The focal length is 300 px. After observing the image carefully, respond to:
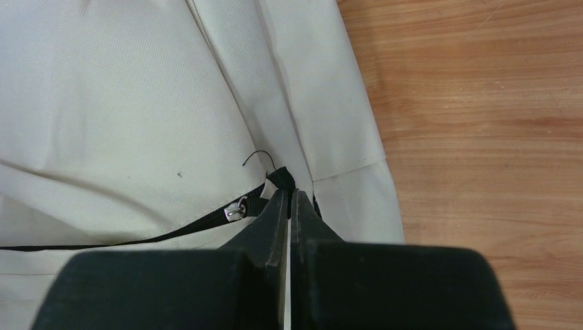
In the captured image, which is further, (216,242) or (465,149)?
(465,149)

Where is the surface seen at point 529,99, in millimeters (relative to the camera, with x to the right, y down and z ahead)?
(159, -42, 192)

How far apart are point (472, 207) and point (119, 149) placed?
0.746 feet

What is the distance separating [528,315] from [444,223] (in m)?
0.078

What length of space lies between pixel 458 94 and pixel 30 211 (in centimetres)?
28.2

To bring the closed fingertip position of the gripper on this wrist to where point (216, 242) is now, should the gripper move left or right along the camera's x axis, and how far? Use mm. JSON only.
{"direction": "left", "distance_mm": 34}

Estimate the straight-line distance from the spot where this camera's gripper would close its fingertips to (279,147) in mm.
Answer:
37

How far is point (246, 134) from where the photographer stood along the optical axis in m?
0.168

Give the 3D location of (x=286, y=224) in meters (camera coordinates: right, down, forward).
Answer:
(-0.001, 0.021, 0.100)

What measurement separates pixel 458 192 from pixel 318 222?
0.149 meters

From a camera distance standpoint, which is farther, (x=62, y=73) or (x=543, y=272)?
(x=543, y=272)

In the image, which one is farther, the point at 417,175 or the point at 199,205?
the point at 417,175

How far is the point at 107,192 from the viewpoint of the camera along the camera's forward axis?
0.166 metres

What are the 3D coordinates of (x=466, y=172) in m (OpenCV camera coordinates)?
(0.123, 0.006, 0.202)

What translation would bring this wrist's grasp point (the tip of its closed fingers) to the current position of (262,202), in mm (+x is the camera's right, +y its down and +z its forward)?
(-8, 3, 12)

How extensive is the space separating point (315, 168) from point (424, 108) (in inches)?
3.75

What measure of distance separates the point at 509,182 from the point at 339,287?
0.715ft

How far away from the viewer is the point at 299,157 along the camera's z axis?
0.176m

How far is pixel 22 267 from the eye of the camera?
7.14 inches

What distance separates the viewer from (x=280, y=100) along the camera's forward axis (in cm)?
17.4

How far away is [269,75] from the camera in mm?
173

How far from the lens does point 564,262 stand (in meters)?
0.190

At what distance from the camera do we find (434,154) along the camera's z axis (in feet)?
0.677

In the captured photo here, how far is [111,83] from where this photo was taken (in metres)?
0.160

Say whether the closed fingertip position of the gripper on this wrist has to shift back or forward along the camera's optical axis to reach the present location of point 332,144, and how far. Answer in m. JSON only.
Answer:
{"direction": "forward", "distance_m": 0.029}
